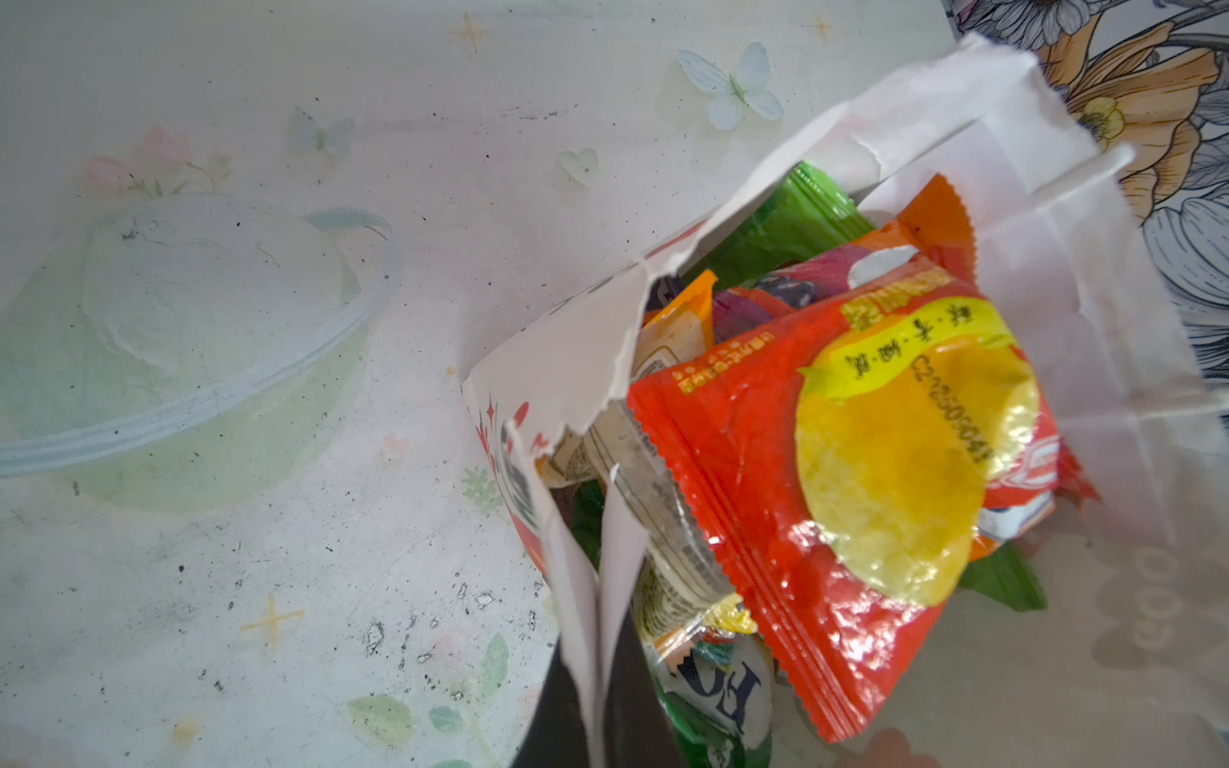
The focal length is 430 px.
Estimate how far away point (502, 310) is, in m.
0.332
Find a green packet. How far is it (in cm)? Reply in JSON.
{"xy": [808, 219], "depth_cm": 16.6}
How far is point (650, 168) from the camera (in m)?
0.386
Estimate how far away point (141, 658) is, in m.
0.248
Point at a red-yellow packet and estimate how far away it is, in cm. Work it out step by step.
Location: (834, 436)
Endpoints: (724, 570), (1038, 392)
Apparent span = sqrt((1038 - 724)^2 + (570 - 392)^2) = 361 px
Physical span: about 7.8 cm
Distance = focal length * physical span / apparent span = 430 * 7.8 / 361 = 9.3 cm
